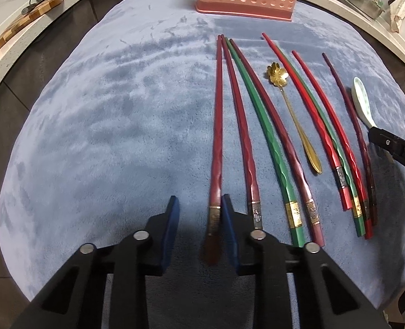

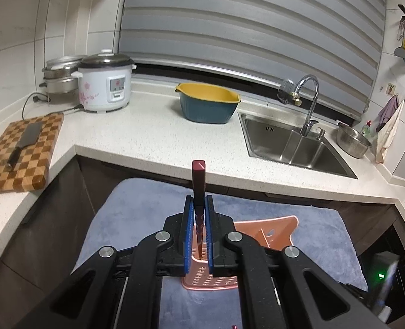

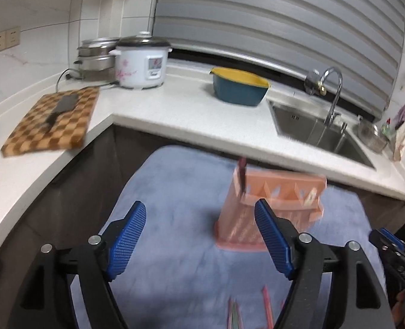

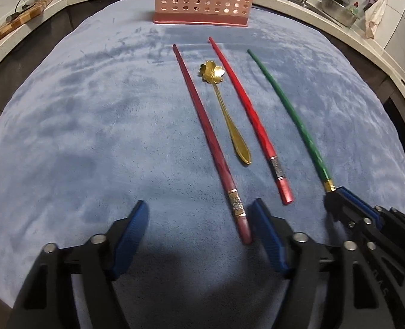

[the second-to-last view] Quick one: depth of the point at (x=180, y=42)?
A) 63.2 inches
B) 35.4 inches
B
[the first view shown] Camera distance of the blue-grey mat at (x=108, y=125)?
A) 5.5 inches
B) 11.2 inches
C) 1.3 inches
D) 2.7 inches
A
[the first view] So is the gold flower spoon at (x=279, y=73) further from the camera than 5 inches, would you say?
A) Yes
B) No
A
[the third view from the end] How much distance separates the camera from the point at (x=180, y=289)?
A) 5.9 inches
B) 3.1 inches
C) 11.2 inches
C
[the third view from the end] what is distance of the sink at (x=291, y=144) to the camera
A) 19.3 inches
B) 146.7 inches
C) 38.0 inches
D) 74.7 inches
C
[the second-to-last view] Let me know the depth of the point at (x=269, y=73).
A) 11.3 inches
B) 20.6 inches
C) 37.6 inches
C
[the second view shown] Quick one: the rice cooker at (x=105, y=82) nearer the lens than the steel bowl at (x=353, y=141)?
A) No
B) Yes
B
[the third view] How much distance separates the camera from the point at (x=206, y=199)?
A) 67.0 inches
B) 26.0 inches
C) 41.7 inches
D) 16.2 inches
D
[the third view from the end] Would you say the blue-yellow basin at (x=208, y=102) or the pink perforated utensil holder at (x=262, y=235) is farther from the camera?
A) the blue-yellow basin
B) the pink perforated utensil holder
A
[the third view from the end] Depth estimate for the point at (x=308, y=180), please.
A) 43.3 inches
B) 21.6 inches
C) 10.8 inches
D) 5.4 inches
B
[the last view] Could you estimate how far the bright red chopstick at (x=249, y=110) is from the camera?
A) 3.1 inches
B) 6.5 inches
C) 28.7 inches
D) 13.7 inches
B
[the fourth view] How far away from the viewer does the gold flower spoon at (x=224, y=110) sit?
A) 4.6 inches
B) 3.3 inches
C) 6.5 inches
C
